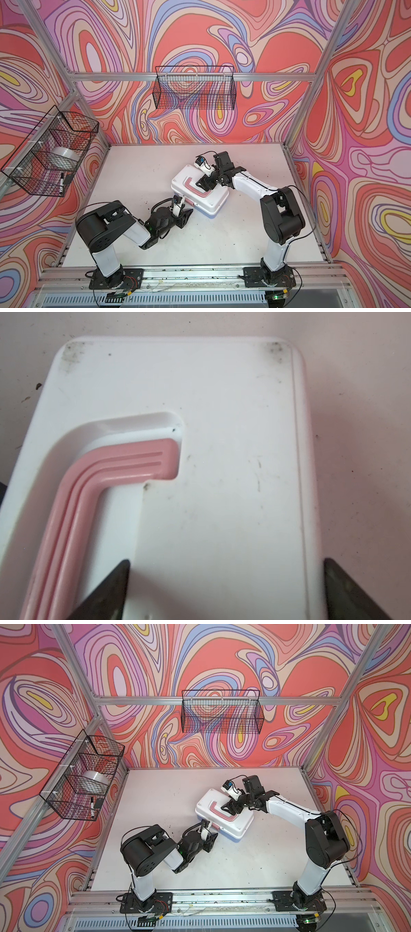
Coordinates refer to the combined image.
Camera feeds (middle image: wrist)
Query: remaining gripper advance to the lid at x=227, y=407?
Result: Roughly 38 millimetres ahead of the tips.
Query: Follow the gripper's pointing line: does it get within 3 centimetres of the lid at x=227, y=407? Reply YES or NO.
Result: NO.
